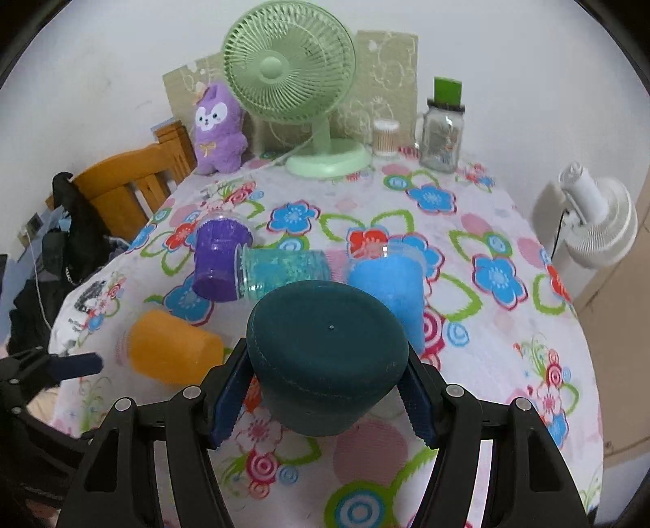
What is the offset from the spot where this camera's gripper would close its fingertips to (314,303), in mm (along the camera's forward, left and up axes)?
(-35, 4, 27)

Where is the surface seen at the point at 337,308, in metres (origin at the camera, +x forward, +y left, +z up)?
(0.094, -0.005, -0.012)

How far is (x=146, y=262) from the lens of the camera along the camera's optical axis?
12.99 inches

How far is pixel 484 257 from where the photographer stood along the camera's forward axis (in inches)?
10.64

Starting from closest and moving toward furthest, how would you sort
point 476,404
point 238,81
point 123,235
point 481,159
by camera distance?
point 476,404, point 238,81, point 481,159, point 123,235

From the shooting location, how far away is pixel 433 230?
30.9cm

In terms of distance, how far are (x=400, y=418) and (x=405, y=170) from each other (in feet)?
1.371

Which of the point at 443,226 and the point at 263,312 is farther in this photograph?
the point at 443,226

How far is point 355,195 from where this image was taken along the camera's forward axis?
37.6 cm

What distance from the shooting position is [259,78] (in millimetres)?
263

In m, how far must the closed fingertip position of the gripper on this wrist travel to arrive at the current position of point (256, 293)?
0.091

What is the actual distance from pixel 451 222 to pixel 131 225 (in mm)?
997

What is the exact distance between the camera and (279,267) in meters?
0.208

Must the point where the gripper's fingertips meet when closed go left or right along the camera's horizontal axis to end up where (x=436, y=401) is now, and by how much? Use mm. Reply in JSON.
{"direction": "right", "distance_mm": 36}

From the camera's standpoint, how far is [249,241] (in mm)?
272

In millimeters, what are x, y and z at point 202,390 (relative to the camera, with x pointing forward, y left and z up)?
(76, 43, -40)

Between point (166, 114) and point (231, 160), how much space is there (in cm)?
27.9

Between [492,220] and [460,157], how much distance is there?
254 mm

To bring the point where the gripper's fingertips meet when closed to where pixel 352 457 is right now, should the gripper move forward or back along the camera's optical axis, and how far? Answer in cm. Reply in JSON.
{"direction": "forward", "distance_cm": 2.6}

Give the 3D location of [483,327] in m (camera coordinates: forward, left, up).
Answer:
(0.211, -0.161, -0.050)

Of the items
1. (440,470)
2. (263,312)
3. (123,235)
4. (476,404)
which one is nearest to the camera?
(440,470)

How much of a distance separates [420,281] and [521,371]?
14.5 centimetres

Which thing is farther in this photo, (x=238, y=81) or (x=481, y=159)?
(x=481, y=159)

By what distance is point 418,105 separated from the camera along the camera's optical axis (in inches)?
16.95

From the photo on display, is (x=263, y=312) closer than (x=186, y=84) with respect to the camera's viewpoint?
Yes

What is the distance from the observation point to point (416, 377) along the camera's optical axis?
0.274ft

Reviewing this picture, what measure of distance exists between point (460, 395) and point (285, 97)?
1.249 feet
